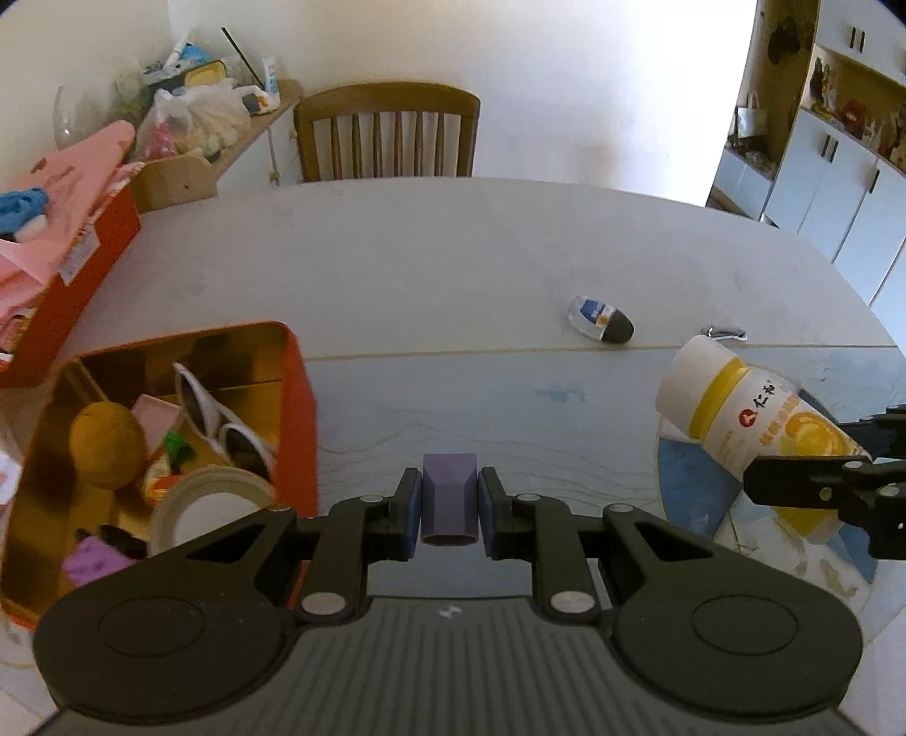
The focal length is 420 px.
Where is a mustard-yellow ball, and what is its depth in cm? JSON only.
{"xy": [108, 445], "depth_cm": 18.3}
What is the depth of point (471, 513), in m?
0.126
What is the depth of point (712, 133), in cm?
98.8
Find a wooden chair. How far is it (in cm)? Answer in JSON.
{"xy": [389, 98], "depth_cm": 85.9}
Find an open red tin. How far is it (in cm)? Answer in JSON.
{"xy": [298, 408], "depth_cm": 21.5}
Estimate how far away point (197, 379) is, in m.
0.249
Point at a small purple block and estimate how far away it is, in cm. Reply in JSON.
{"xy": [451, 499], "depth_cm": 12.7}
